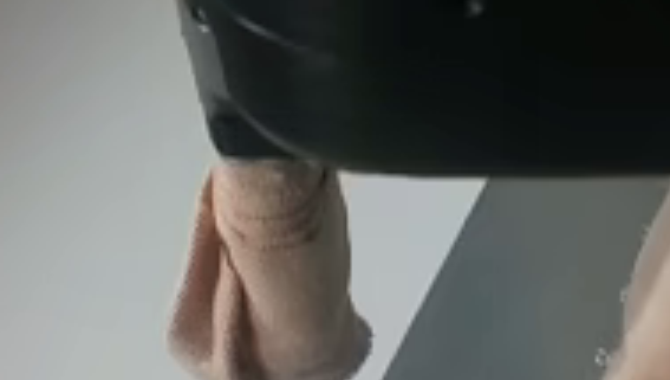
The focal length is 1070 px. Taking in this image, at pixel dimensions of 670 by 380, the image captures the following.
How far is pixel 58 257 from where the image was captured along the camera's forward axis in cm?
133.8

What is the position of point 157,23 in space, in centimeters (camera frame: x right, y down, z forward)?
(-26.3, -24.8, 167.8)

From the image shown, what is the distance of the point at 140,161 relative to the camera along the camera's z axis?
1442 mm

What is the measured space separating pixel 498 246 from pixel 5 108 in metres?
1.43

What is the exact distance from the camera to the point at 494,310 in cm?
25.9

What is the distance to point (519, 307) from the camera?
0.26m

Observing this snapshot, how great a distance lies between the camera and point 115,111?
5.048ft

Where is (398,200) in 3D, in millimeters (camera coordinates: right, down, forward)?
(72, 12, 1224)

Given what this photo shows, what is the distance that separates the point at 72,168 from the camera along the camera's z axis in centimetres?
146.4

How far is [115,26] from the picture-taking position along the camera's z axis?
5.569ft

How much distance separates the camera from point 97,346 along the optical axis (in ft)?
3.98

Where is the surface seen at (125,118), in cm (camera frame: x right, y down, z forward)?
(-28.4, -9.5, 151.9)

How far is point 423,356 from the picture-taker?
25.4cm
